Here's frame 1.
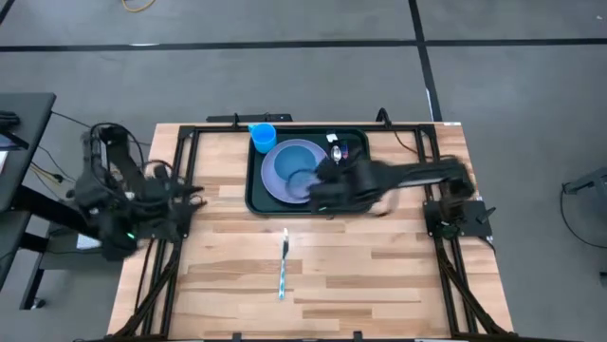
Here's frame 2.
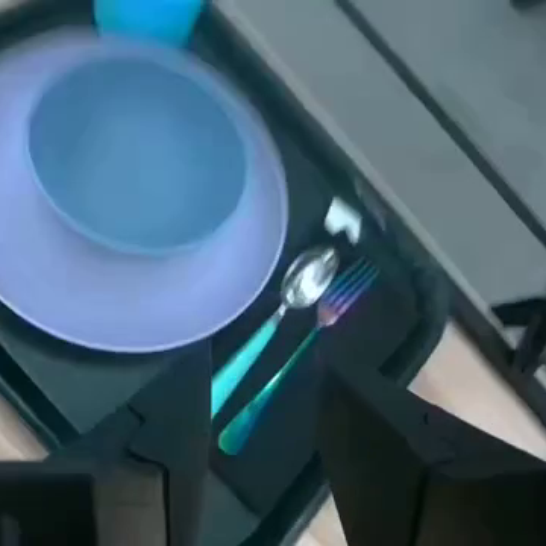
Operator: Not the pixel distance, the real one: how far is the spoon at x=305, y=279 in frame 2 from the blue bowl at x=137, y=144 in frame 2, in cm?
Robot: 17.4
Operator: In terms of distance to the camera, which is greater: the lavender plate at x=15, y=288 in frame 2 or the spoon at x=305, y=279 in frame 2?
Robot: spoon
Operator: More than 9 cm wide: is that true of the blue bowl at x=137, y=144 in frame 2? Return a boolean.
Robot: True
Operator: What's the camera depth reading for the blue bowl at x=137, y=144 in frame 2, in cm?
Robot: 36.1
